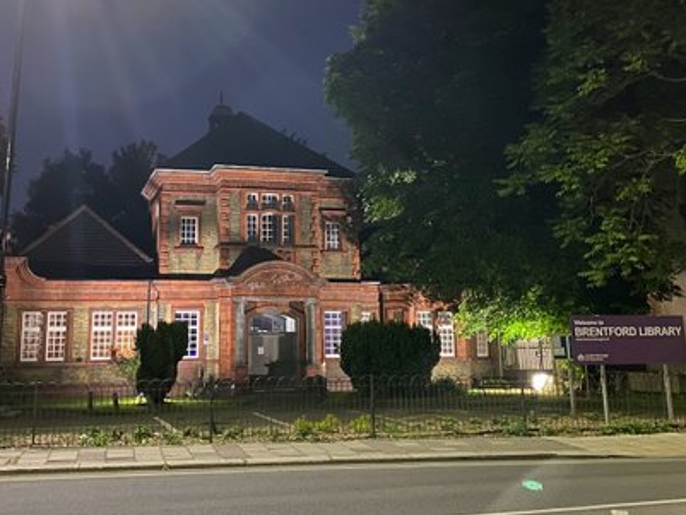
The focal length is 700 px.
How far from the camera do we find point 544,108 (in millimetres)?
24144

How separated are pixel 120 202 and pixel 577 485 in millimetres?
55061

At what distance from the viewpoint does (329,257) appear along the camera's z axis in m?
37.5

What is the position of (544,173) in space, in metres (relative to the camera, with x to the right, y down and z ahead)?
(6.11, -2.56, 21.78)

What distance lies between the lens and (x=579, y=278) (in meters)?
26.7

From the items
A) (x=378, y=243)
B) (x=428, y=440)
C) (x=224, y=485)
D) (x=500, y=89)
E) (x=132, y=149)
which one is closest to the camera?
(x=224, y=485)

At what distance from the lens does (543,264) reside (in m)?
25.8

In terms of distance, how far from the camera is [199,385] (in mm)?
29438

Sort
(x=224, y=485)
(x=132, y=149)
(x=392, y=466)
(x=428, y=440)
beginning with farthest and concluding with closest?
(x=132, y=149) > (x=428, y=440) > (x=392, y=466) > (x=224, y=485)

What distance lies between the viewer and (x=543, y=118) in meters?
26.5

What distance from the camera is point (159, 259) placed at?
34.8 metres

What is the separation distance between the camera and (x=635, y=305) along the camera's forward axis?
92.6 ft

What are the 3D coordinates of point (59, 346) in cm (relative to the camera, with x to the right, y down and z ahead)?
(-1326, 416, 3189)

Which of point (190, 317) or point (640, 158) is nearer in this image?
point (640, 158)

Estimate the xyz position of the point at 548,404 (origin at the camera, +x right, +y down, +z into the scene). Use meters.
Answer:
(6.23, 4.48, 22.03)

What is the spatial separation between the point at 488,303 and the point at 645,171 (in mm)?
9686

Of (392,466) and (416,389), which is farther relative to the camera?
(416,389)

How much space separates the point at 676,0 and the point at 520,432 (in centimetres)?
1276

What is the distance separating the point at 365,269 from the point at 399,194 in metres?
5.45

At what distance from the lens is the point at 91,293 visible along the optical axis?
32.4m

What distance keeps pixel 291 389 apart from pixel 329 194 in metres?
16.9

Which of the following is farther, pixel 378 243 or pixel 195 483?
pixel 378 243

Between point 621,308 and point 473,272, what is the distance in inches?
229
